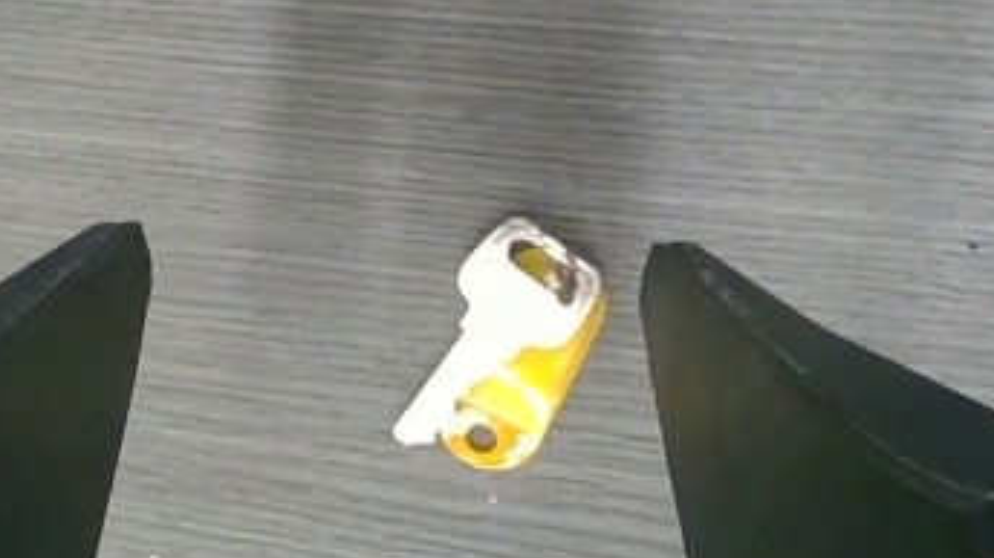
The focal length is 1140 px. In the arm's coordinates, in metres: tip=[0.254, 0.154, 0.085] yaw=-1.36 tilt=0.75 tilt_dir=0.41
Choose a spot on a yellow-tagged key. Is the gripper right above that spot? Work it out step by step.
Yellow-tagged key: pixel (492, 400)
Going straight down, the gripper lands at: (459, 176)
Offset right in the picture ≈ 0.007 m
Offset up in the picture ≈ -0.044 m
Picture right, in the arm's axes = (cos(yaw), sin(yaw)) = (cos(-1.36), sin(-1.36)) = (0.209, -0.978)
Picture up, in the arm's axes = (-sin(yaw), cos(yaw)) = (0.978, 0.209)
Move = offset right × picture right + offset up × picture up = 0.007 × (0.209, -0.978) + (-0.044) × (0.978, 0.209) = (-0.042, -0.016) m
Goal = tip + move = (0.254, 0.154) + (-0.042, -0.016) = (0.212, 0.138) m
Length of the move = √((-0.042)² + (-0.016)²) = 0.045 m
Lined up (within 0.02 m)? 0.045 ≥ 0.02, so no
